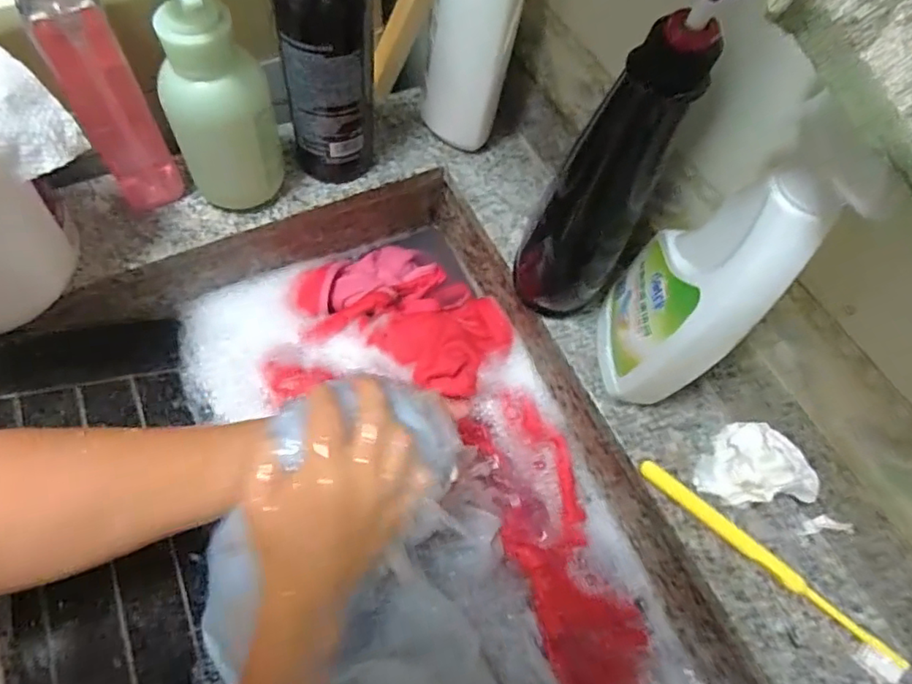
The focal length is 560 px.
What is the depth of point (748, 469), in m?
0.36
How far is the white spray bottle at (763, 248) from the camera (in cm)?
33.4
